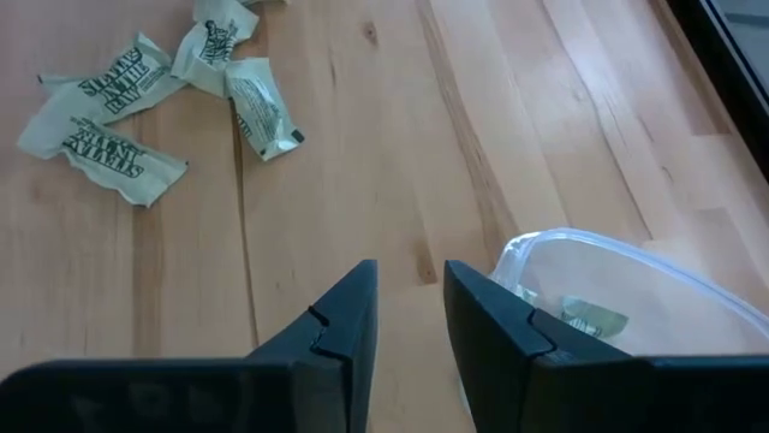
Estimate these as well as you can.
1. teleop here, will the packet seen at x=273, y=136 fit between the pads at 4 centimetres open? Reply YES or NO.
YES
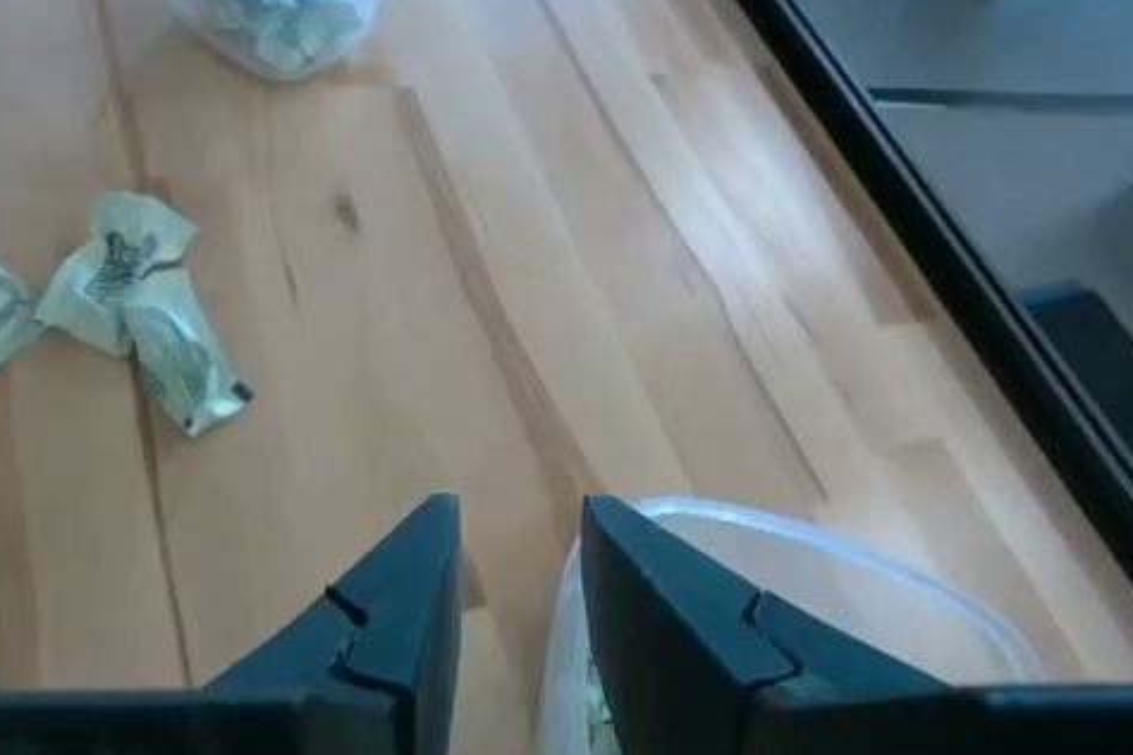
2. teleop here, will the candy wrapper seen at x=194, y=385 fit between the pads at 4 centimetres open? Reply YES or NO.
YES
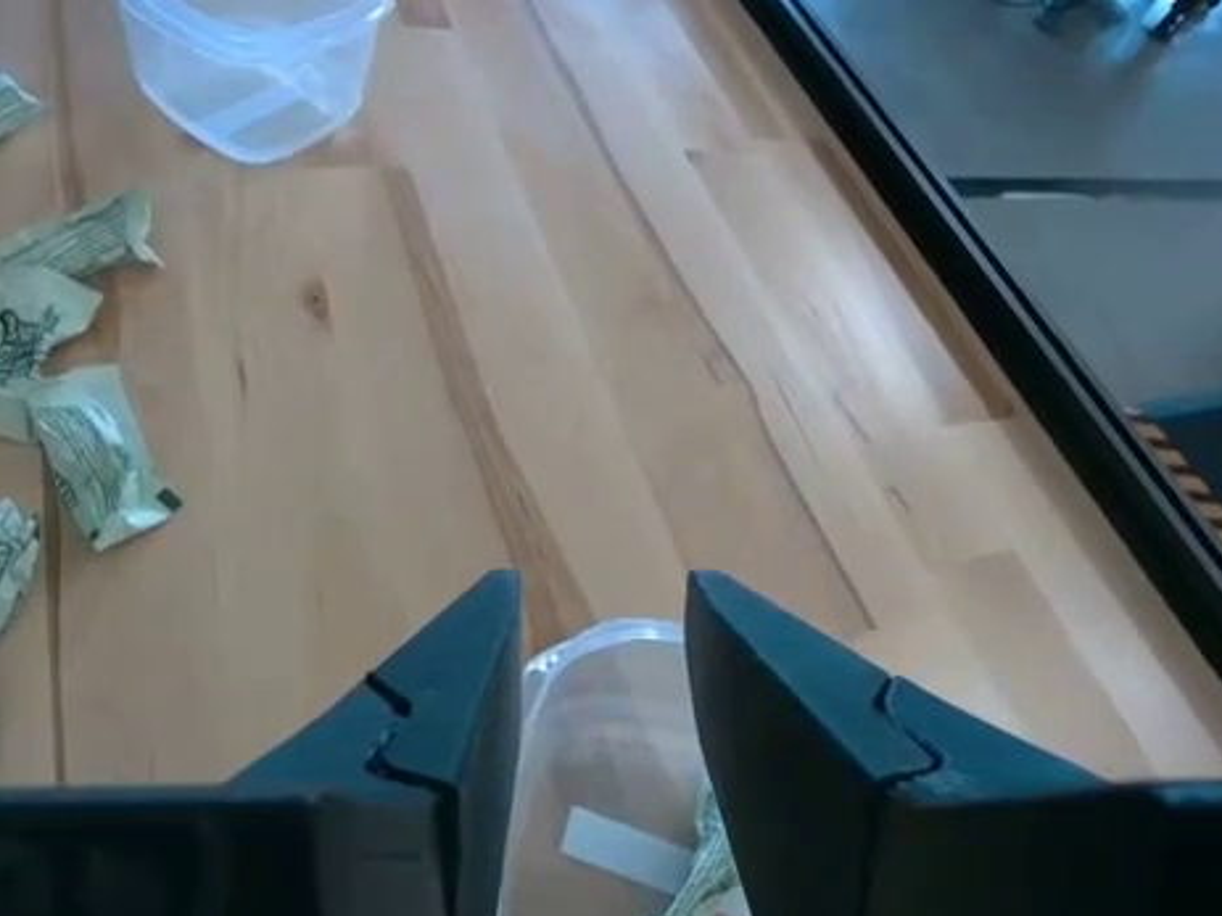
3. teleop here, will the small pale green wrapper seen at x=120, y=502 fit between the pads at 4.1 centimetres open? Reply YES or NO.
YES
